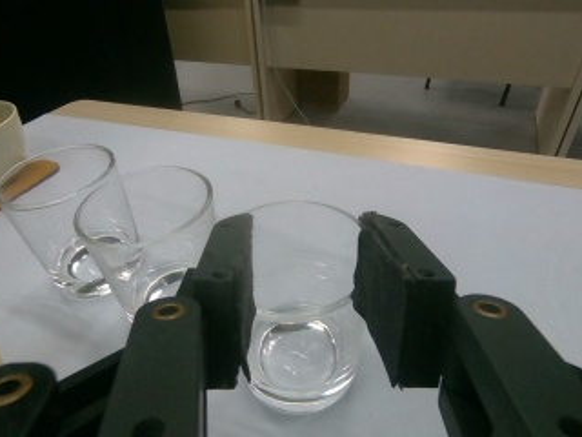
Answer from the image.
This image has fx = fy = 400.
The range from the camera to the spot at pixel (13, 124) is 36.4 centimeters.
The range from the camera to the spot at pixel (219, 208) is 34.3 centimeters.
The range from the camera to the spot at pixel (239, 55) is 177.1 centimeters.
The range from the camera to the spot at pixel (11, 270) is 29.4 centimeters.
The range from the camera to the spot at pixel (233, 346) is 7.6 centimeters.
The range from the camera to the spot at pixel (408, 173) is 36.9 centimeters.
